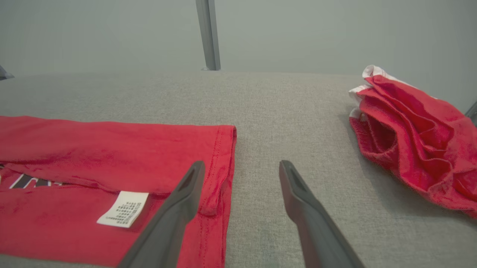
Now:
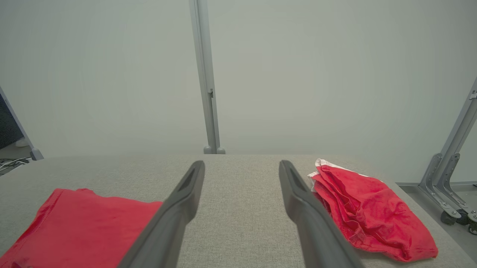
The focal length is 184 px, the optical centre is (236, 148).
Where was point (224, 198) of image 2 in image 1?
[219, 122]
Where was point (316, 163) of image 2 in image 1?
[365, 74]
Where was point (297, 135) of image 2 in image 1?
[321, 55]
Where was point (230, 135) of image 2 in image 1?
[234, 52]
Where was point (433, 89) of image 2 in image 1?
out of view
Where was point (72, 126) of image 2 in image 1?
[41, 42]
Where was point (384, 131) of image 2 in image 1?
[434, 55]
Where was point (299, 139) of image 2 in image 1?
[322, 60]
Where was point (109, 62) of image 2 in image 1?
out of view
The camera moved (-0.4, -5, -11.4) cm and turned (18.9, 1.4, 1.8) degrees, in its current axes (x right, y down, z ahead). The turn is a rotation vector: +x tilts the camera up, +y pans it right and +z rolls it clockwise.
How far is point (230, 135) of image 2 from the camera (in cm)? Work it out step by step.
In image 1: (234, 52)
Lens distortion: small
Corrected for the turn = (234, 52) rotated by (-18.9, -1.4, -1.8) degrees = (228, 120)
Disparity in y = 120 − 135 = -15 px
Pixels from centre = 120 − 148 = -28 px
Depth = (focal length × move down − pixels from centre × move ahead) / disparity = (184 × (-5) − (-28) × (-11.4)) / (-15) = (-920 − 319.2) / (-15) = -1239.2 / (-15) = 82.6 cm
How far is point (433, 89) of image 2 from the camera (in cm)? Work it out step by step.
In image 1: out of view, so can't triangulate
Depth by eye ≈ 64.2 cm
